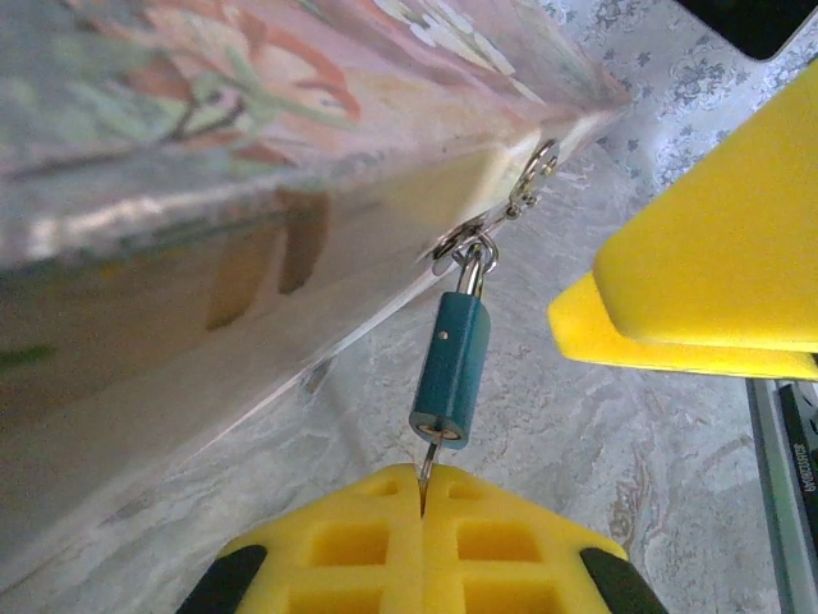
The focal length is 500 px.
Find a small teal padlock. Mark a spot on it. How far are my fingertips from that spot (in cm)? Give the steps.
Where the fingertips would meet: at (422, 496), depth: about 9.3 cm
Small teal padlock: at (441, 415), depth: about 8.9 cm
Ahead = object depth - fingertip depth = 8.9 - 9.3 = -0.4 cm
Right of the fingertips: about 0.3 cm
Down from the fingertips: about -1.6 cm
Total distance = sqrt(ahead^2 + right^2 + down^2) = sqrt((-0.4)^2 + 0.3^2 + (-1.6)^2) = 1.7 cm
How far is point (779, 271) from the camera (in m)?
0.067
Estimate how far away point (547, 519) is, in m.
0.070
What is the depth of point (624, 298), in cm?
8.0
